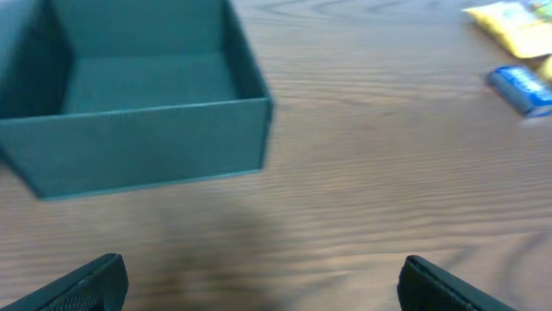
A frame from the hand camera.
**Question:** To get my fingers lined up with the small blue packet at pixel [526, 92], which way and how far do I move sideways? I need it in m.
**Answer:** Right 0.328 m.

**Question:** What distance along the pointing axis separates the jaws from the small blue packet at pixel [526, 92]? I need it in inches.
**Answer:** About 11.7 in.

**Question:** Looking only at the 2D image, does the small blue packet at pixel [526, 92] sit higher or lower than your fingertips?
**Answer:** Higher.

